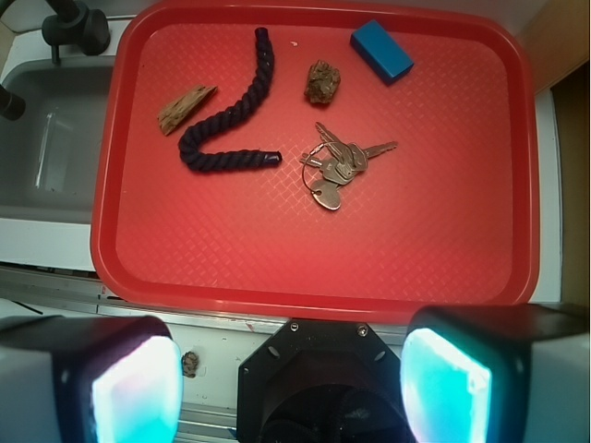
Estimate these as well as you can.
Find the keys. Give the pixel, then the depth in millimetres.
[337, 166], 275 mm
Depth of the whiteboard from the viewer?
Not in frame
Checking: how far is the point at [490, 160] from the point at [516, 38]?
144 mm
Please report the distance between the lens and the point at [433, 202].
277 mm
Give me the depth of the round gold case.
Can't see any round gold case
